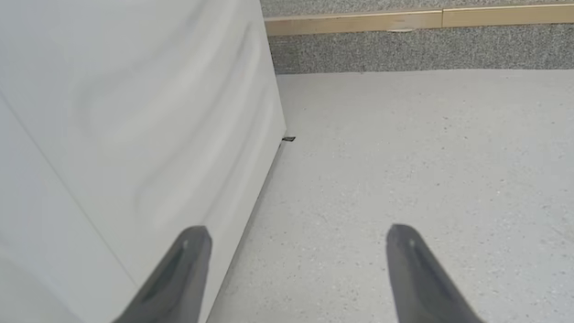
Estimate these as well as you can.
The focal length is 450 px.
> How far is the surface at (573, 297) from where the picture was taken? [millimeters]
about 457 millimeters
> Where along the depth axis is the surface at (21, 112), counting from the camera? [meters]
about 0.264 meters
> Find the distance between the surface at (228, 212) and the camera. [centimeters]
about 53.5 centimeters
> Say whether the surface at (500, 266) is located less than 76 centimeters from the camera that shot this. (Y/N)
Y
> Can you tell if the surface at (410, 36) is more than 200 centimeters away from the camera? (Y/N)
N
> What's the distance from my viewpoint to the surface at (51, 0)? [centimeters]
about 27.8 centimeters
